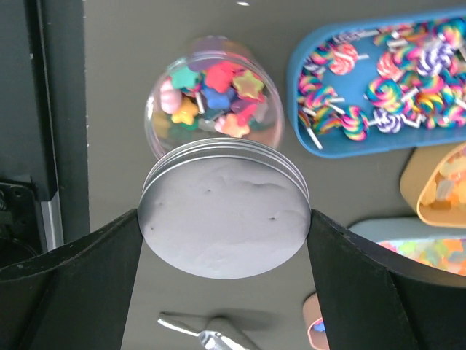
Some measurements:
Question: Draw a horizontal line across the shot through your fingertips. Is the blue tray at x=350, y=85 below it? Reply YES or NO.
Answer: NO.

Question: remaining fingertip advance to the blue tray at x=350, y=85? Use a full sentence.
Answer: The approach depth from the fingertips to the blue tray at x=350, y=85 is about 14.3 cm.

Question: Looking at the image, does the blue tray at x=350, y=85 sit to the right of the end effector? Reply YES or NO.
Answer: YES

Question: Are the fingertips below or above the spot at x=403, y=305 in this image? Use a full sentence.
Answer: The fingertips appear above the spot at x=403, y=305 in the image.

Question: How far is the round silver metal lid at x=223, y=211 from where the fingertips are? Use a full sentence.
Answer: Right now, the round silver metal lid at x=223, y=211 is 1.9 cm from the gripper tips.

